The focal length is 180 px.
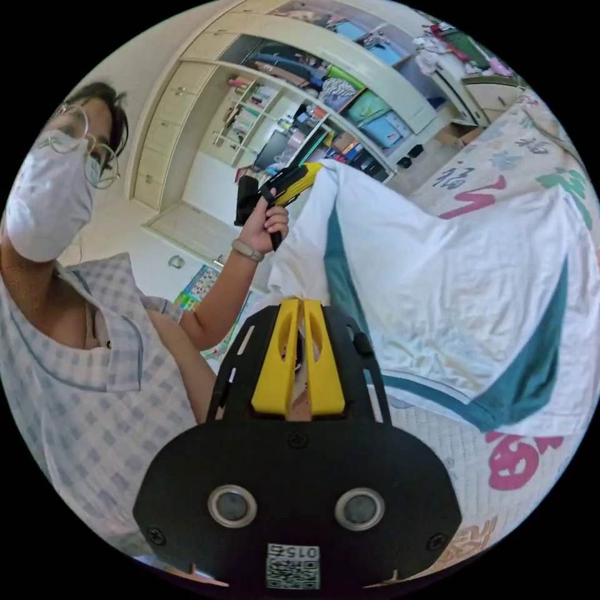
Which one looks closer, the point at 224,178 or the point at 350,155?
the point at 350,155

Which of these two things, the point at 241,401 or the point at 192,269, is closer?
the point at 241,401

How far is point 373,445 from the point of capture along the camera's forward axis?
0.04 metres

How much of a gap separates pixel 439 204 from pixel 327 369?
1.444 ft

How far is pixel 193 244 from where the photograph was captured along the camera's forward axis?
2093 millimetres

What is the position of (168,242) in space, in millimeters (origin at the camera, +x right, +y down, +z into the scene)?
(-1688, -798, 1837)

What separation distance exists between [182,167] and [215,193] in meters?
0.69

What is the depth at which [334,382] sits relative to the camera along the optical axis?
2.64 inches

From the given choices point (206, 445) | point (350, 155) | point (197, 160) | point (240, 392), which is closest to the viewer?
point (206, 445)

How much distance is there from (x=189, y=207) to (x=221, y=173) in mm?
838

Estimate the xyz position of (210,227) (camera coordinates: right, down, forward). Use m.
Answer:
(-1.399, -1.203, 2.441)

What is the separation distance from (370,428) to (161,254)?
248.7cm

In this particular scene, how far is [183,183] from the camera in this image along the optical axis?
2.06 metres

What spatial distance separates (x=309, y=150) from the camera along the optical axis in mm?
1414

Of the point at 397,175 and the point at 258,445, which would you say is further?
the point at 397,175

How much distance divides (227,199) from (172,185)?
2.957 feet

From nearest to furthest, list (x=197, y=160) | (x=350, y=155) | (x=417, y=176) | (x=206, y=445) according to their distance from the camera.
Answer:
1. (x=206, y=445)
2. (x=417, y=176)
3. (x=350, y=155)
4. (x=197, y=160)

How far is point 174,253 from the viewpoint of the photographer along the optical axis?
6.088 ft

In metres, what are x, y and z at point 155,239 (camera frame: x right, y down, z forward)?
(-1.867, -0.833, 1.754)

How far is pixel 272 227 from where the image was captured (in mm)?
308

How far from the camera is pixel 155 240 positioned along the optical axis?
5.769ft

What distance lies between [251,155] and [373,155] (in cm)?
154.8

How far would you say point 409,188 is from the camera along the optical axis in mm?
1102
